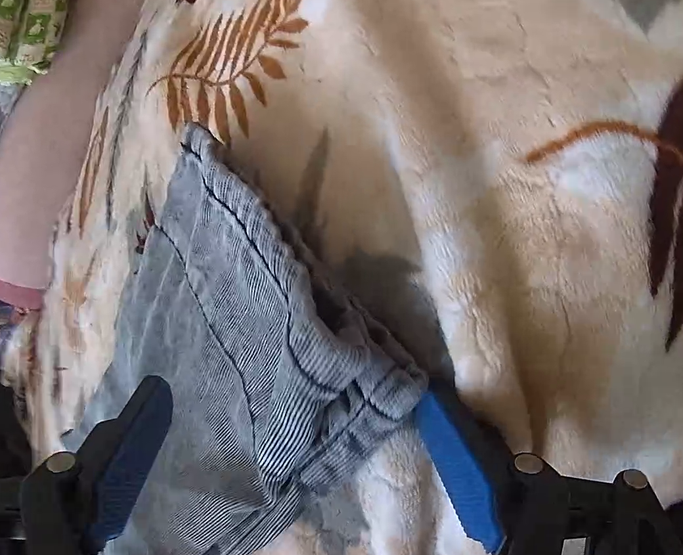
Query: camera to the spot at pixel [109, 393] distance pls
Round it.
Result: 27 centimeters
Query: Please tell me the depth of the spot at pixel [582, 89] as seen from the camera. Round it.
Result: 8 centimeters
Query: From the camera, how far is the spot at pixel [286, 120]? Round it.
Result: 17 centimeters
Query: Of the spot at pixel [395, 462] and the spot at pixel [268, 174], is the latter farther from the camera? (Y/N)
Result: Y
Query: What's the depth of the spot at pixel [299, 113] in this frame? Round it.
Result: 16 centimeters
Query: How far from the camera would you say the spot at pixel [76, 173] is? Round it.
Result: 54 centimeters
